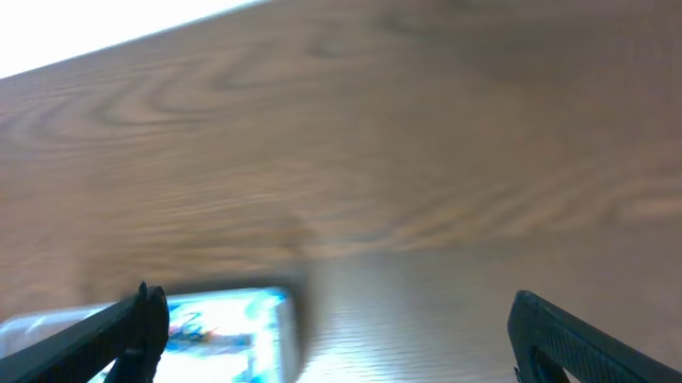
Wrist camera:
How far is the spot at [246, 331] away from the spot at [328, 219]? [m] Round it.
0.15 m

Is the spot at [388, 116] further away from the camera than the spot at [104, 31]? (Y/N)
N

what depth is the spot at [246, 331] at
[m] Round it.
0.36 m

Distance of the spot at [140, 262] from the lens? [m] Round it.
0.46 m

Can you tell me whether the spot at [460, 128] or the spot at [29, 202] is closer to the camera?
The spot at [460, 128]

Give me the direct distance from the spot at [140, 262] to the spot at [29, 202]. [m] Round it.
0.22 m

